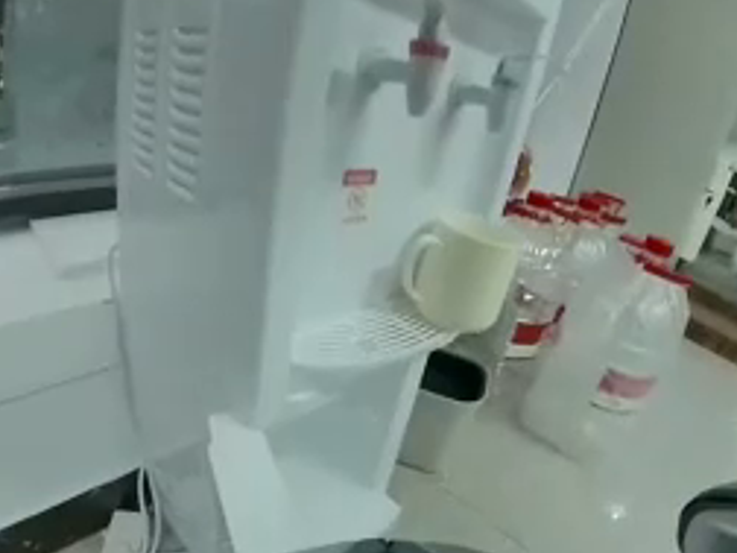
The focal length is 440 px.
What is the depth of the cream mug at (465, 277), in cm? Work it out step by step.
Actual size ≈ 10.0 cm
Edge pixels: (405, 252), (508, 296)
Size in pixels = √((508 − 405)² + (296 − 252)²) = 112 px
Distance = focal length × actual size / size in pixels = 440 × 10.0 / 112 = 39.3 cm
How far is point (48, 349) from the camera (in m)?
0.431
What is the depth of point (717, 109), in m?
1.116
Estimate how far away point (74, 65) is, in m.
0.610
